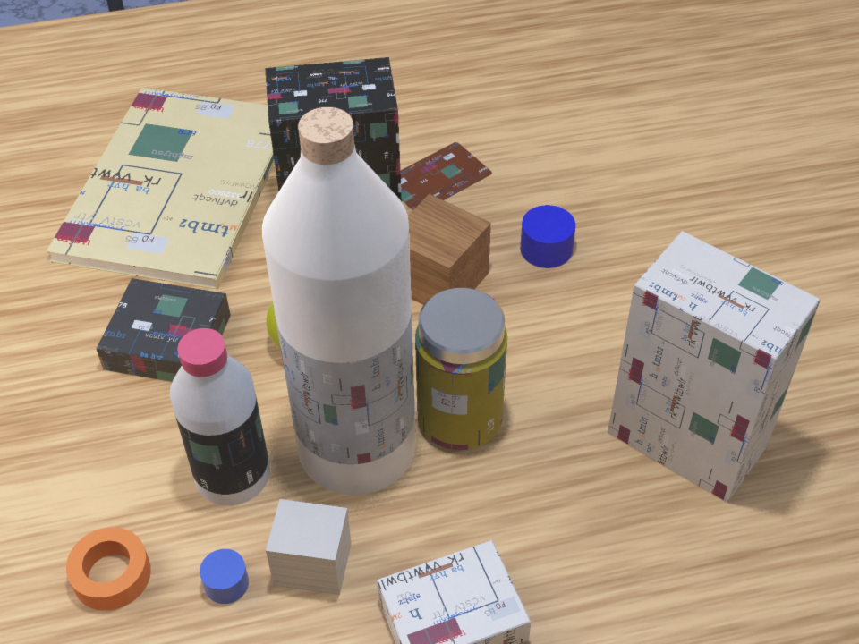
Operator: Tell me the distance from the viewpoint to the block at <446, 249>.
Robot: I'd say 37.4 inches.
Operator: Between the box at <455, 601> and the block at <446, 249>, what's the distance?
Robot: approx 11.3 inches
Operator: The box at <455, 601>: more than 20 inches from the lens or not? (Y/N)
Robot: Y
Operator: How far back is the book at <171, 190> relative to the bottle at <219, 420>, as seen by the camera?
Robot: The book at <171, 190> is farther by 10.6 inches.
